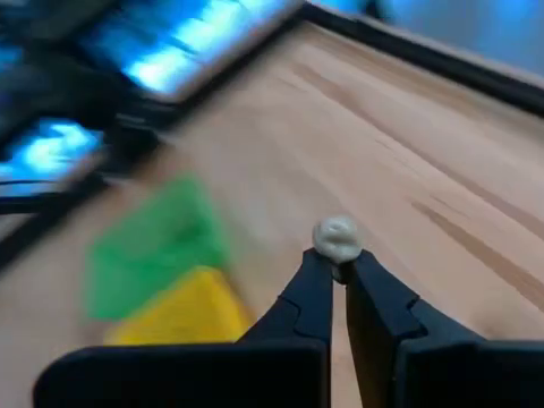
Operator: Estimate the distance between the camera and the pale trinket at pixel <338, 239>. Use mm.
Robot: 104
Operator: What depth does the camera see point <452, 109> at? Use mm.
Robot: 371
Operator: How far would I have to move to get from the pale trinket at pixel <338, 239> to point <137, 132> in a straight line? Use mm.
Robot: 558
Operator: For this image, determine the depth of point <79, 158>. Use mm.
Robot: 740
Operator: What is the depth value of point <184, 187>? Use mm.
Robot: 443
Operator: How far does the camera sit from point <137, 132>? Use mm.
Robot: 599
